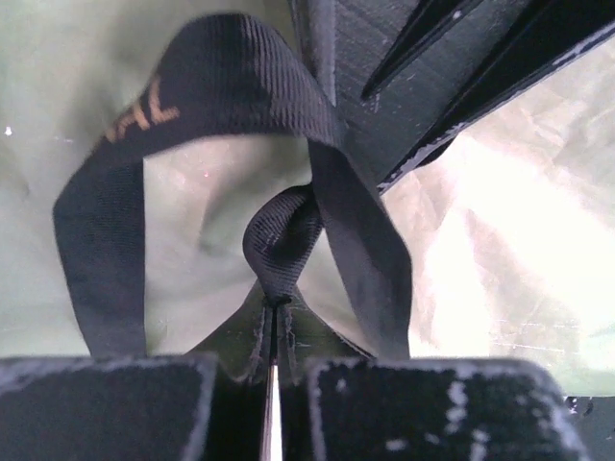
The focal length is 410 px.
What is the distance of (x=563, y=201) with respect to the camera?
0.579ft

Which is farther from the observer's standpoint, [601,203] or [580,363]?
[580,363]

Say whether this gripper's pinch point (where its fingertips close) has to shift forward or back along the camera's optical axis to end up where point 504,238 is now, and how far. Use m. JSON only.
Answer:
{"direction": "forward", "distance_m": 0.031}

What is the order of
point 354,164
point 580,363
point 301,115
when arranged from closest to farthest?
point 301,115, point 354,164, point 580,363

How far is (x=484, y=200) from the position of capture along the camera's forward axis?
0.570 ft

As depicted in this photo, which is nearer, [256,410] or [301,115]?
[256,410]

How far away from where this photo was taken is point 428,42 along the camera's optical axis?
0.08 m

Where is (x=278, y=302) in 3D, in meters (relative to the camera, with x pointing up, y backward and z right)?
(-0.020, -0.112, -0.008)

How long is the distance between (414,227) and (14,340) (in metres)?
0.18

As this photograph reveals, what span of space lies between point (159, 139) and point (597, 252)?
0.18m

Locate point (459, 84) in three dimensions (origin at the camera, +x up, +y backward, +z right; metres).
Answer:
(0.032, -0.092, 0.033)

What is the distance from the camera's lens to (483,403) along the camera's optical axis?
32 millimetres

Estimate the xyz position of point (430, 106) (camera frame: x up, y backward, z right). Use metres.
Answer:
(0.028, -0.095, 0.028)

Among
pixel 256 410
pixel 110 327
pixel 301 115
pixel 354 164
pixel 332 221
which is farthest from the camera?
pixel 110 327

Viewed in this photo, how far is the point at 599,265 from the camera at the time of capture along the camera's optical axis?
0.603ft

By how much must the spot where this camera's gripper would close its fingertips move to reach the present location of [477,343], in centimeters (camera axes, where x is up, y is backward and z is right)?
(-3.4, -4.6, 9.0)

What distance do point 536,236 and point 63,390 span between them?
189 millimetres

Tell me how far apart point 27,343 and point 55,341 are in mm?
13

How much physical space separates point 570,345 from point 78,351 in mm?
227

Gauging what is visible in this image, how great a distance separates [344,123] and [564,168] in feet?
0.40

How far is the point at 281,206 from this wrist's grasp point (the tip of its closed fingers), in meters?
0.04

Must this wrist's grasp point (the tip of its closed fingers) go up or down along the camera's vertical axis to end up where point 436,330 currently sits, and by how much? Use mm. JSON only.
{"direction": "down", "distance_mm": 27}

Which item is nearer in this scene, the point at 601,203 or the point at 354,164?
the point at 354,164

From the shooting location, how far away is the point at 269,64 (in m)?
0.08

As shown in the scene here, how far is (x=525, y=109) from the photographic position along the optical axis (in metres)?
0.16

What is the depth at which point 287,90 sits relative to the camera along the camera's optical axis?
0.08m

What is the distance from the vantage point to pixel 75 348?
0.604 feet
